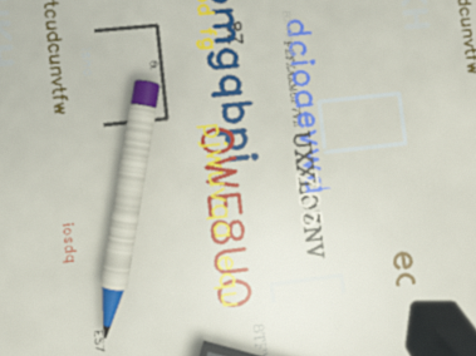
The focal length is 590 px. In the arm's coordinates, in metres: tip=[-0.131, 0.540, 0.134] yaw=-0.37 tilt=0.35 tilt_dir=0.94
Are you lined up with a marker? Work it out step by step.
Marker: pixel (128, 197)
Spot straight below the gripper: (130, 210)
Offset right in the picture ≈ -0.002 m
Offset up in the picture ≈ 0.007 m
Picture right, in the arm's axes = (cos(yaw), sin(yaw)) = (cos(-0.37), sin(-0.37)) = (0.932, -0.362)
Picture up, in the arm's axes = (-sin(yaw), cos(yaw)) = (0.362, 0.932)
Move = offset right × picture right + offset up × picture up = -0.002 × (0.932, -0.362) + 0.007 × (0.362, 0.932) = (0.001, 0.007) m
Target = tip + move = (-0.131, 0.540) + (0.001, 0.007) = (-0.130, 0.547) m
Length of the move = √(0.001² + 0.007²) = 0.007 m
Lined up (within 0.02 m)? 0.007 < 0.02, so yes
